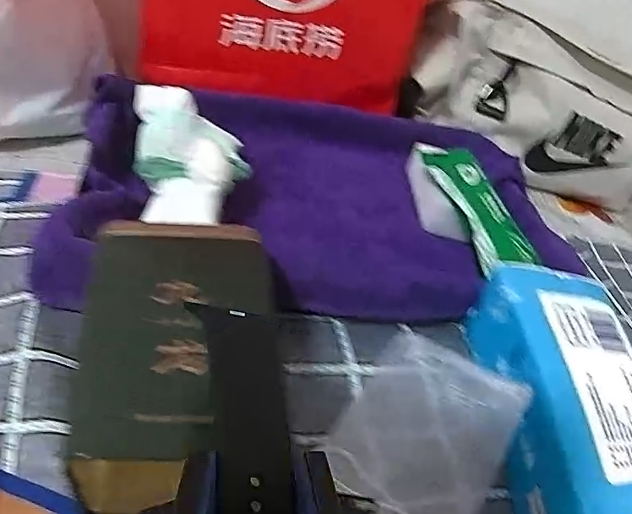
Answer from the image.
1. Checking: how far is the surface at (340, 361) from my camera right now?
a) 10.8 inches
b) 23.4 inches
a) 10.8 inches
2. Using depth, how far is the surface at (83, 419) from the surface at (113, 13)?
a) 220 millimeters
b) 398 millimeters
b) 398 millimeters
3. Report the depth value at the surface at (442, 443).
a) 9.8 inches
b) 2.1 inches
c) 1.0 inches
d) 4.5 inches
a) 9.8 inches
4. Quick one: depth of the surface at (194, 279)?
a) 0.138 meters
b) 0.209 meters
b) 0.209 meters
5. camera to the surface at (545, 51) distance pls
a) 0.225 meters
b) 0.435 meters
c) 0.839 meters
b) 0.435 meters
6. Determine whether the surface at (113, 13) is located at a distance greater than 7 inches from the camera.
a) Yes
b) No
a) Yes
